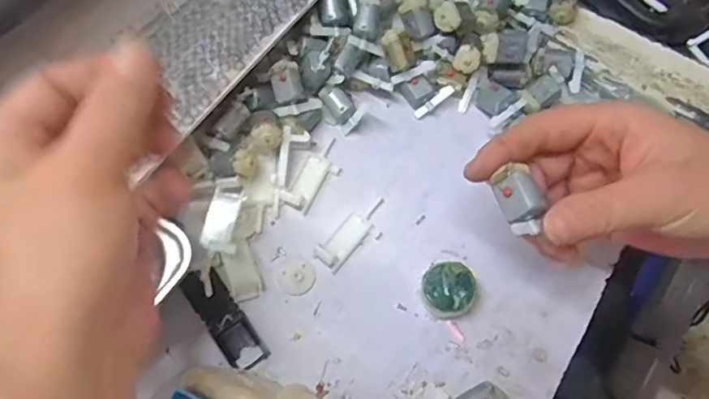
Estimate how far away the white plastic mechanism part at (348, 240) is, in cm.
36.4
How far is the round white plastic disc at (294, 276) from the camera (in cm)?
35.3
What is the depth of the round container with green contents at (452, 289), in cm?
34.8
